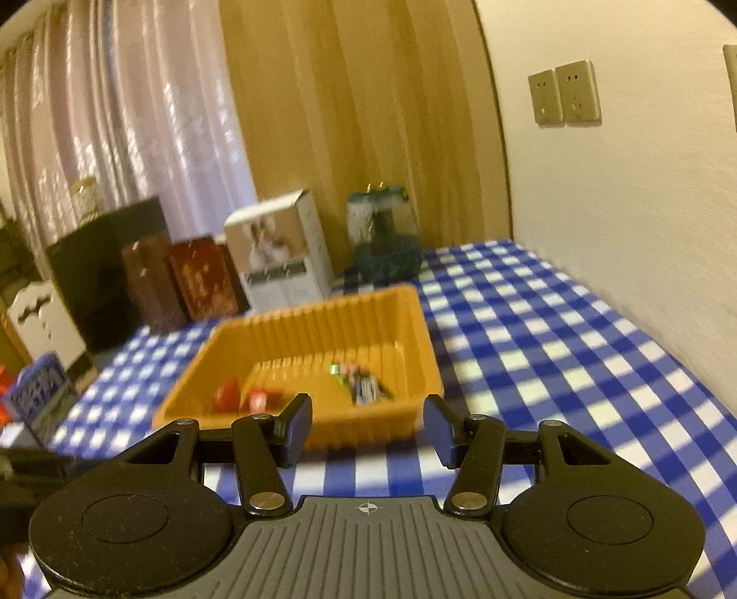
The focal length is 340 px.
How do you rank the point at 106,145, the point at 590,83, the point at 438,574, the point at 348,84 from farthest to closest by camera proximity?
the point at 106,145 > the point at 348,84 > the point at 590,83 > the point at 438,574

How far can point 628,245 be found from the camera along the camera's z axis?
1.120 ft

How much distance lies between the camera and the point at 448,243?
2.321 ft

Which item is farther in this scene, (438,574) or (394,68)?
(394,68)

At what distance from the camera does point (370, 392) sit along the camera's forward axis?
337mm

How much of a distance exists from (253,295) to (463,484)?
56.9cm

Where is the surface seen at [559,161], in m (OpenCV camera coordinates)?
(0.304, -0.249, 0.445)

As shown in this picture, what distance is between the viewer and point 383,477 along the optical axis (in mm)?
267

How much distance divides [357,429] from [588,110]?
0.479 metres

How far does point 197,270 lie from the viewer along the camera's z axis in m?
0.584

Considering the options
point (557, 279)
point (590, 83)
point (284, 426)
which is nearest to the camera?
point (284, 426)

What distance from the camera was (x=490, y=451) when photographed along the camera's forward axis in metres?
0.074

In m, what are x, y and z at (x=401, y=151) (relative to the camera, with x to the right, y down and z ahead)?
(0.064, -0.324, 0.613)

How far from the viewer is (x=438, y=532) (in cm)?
4.9

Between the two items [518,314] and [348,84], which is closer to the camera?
[518,314]

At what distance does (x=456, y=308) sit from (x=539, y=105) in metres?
0.371

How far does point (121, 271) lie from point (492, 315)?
0.890m

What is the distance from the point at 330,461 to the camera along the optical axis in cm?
29.3

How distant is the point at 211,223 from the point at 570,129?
1513 mm

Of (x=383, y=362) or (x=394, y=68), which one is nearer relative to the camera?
(x=383, y=362)

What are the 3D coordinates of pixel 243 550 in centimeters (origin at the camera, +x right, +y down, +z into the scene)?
(-2.0, 3.7, 4.3)

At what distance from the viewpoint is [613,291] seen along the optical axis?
396 mm

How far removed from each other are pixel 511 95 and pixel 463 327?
0.465 m
